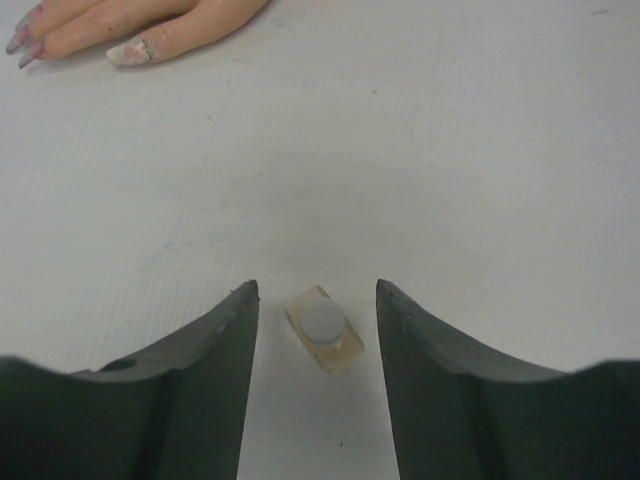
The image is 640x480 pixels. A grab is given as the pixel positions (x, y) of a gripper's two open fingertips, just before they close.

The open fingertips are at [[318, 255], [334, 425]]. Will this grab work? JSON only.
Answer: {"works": true}

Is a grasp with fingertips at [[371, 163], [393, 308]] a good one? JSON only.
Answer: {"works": false, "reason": "misses"}

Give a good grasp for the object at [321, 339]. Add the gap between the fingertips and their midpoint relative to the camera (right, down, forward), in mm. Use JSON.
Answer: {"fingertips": [[291, 368], [368, 304]], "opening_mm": 41, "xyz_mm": [4, 38, 163]}

